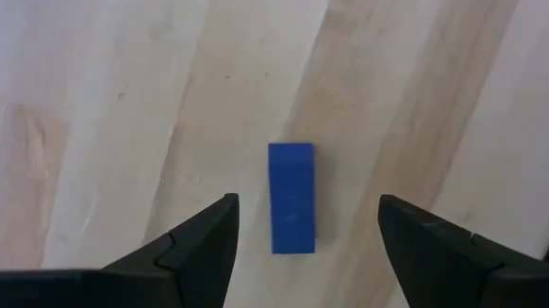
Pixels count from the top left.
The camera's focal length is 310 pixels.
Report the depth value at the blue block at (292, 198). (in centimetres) That's 14.2 cm.
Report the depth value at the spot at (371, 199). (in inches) It's roughly 5.8 in from the lens.
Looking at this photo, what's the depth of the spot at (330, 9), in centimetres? 12.7 cm or so.
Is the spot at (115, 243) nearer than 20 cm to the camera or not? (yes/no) yes
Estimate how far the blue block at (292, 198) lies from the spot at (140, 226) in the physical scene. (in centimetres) About 7.5 cm.
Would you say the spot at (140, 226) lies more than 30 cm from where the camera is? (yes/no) no
